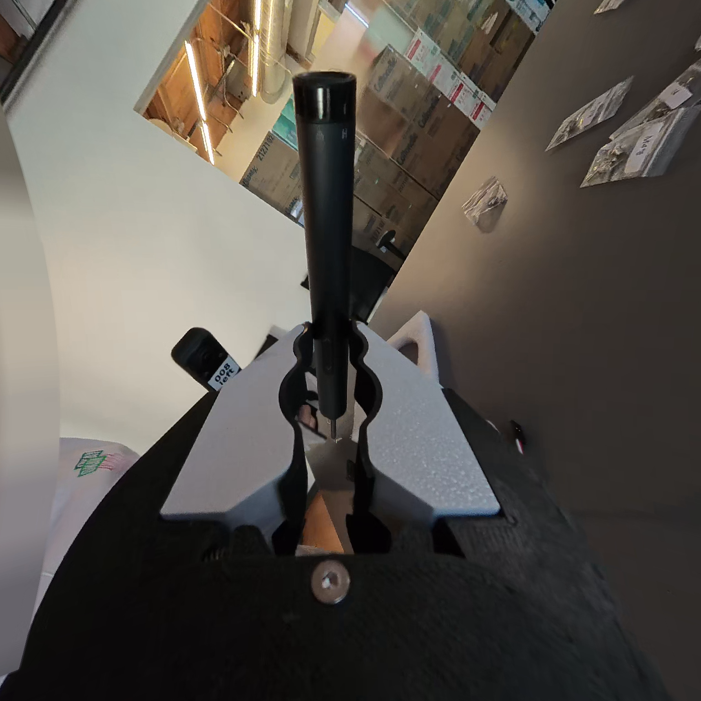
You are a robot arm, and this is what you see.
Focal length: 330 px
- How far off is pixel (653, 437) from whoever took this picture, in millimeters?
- 152 mm
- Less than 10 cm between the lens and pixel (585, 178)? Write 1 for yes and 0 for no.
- 0
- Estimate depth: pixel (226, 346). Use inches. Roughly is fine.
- 92 in
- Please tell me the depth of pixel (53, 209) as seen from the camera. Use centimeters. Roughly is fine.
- 194 cm
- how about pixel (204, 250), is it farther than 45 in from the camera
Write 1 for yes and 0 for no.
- 1
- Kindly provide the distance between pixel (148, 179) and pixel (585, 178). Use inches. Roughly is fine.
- 100 in
